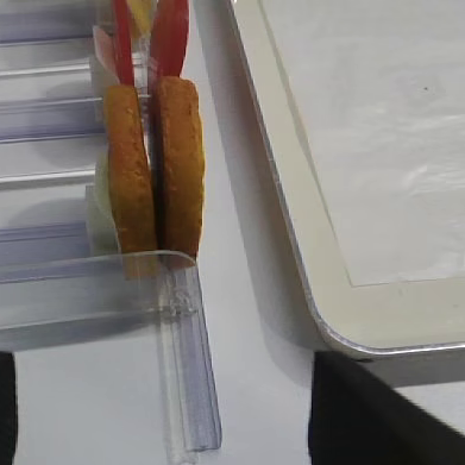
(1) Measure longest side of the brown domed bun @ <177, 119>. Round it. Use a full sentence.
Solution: Based on the photo, the length of the brown domed bun @ <177, 119> is estimated at 8 centimetres.
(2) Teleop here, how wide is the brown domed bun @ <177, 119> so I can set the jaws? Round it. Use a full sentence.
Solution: For the brown domed bun @ <177, 119>, the width is 2 centimetres.
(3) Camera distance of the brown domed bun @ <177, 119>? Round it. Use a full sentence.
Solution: The picture puts the brown domed bun @ <177, 119> at a depth of 26 centimetres.
